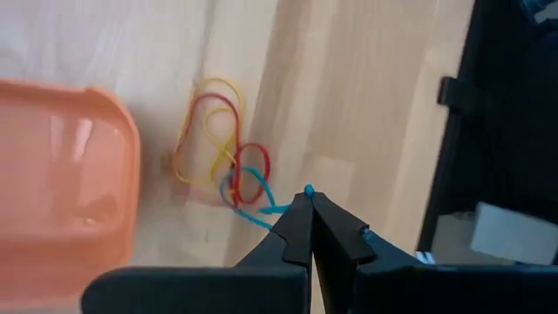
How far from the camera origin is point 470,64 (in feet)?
0.904

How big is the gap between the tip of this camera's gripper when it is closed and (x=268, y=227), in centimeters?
12.3

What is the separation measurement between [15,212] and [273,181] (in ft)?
0.537

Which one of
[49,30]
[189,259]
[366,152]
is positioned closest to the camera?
[49,30]

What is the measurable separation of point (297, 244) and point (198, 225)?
0.523ft

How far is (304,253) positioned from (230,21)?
18.7cm

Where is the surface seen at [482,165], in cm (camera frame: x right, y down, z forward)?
(22.1, 0.6, 30.6)

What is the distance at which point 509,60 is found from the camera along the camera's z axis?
12.13 inches

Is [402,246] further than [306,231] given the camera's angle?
Yes

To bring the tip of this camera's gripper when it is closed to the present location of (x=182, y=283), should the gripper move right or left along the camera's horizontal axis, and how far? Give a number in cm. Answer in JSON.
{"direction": "left", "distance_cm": 2.2}

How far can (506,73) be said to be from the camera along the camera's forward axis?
0.316 metres

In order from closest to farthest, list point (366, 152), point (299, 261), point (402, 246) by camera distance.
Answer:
point (299, 261), point (366, 152), point (402, 246)

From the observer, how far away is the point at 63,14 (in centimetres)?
16.9

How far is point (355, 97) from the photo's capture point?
0.238 m

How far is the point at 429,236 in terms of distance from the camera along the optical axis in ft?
0.922

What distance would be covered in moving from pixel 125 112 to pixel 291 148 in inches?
4.84

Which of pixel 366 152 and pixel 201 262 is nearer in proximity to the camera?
pixel 201 262

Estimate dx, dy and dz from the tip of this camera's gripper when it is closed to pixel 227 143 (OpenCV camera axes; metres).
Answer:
(-0.050, -0.031, 0.099)

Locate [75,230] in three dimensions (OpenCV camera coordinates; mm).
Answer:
(-130, 45, 176)

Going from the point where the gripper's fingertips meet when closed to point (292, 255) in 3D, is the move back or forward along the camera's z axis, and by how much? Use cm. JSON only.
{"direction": "back", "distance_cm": 4.9}

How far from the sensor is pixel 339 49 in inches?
9.01

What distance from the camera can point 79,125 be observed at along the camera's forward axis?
17.6cm

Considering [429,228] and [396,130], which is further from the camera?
[429,228]

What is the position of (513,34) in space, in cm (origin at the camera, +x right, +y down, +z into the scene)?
(24.3, -13.1, 29.2)

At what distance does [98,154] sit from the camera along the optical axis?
18.1 cm

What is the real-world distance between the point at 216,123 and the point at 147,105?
0.047m

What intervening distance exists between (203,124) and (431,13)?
0.226 metres
